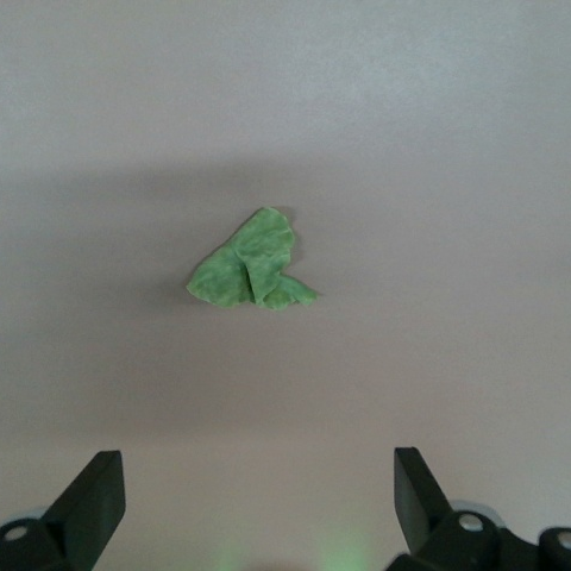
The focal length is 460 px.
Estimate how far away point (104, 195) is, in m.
0.444
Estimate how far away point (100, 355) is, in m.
0.504
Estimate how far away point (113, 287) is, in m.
0.476
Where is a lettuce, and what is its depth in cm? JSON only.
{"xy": [250, 277], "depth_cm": 46.0}
